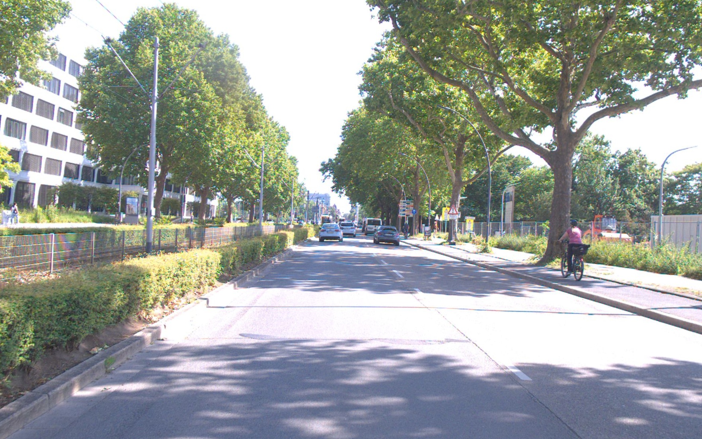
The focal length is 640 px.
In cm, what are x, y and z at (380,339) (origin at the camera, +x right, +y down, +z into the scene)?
(40, 156, 877)

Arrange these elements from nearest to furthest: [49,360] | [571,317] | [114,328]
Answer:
[49,360], [114,328], [571,317]

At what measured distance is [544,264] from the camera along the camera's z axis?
25.9 meters

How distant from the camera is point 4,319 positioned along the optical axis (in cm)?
480

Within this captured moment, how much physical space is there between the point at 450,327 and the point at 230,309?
4.01 m

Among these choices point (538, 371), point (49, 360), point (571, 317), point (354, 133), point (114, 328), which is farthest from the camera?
point (354, 133)

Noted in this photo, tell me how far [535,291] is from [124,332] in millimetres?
12049

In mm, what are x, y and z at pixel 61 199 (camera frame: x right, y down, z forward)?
(-31378, -2079, 69722)

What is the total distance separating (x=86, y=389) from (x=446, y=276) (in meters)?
15.7

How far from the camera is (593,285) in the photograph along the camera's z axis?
18073mm

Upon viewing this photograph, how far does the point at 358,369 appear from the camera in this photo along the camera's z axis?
6900mm

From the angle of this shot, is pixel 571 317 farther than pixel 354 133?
No

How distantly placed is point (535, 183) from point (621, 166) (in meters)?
10.2

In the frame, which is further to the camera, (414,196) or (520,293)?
(414,196)

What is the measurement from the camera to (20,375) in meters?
5.23

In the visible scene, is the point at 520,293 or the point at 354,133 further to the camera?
the point at 354,133

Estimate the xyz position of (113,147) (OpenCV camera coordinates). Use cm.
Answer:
(-2668, -773, 7199)

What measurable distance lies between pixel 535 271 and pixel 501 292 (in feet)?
25.5

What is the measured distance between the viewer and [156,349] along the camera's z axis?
7902 mm

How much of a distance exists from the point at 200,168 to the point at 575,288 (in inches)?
2566

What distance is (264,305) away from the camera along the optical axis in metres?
12.2

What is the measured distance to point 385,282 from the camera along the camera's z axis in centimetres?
1713

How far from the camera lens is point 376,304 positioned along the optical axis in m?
12.6
